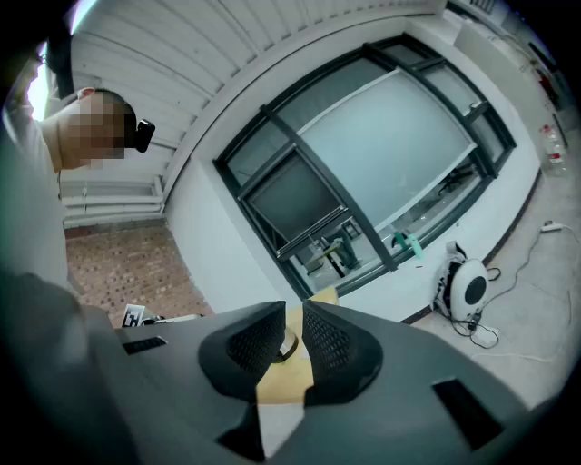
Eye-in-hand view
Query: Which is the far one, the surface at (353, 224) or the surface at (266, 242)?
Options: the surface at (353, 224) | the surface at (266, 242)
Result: the surface at (266, 242)
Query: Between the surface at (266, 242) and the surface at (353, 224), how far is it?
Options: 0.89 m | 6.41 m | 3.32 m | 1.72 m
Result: 0.89 m
